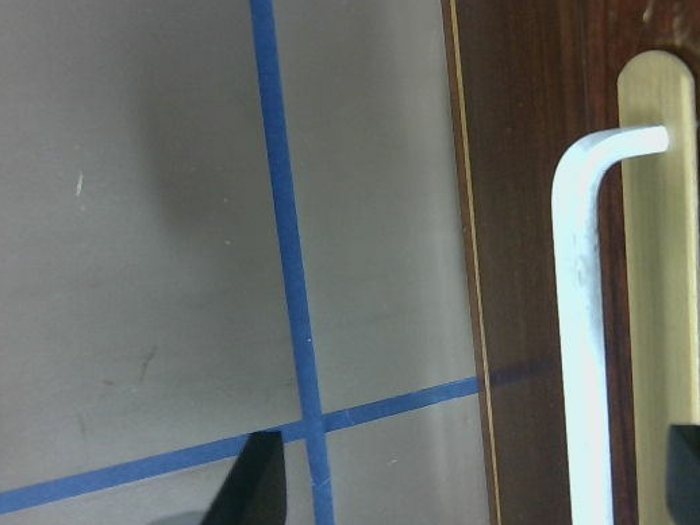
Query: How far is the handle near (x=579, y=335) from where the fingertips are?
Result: 4cm
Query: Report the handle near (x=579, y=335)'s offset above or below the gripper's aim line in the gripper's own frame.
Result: up by 2cm
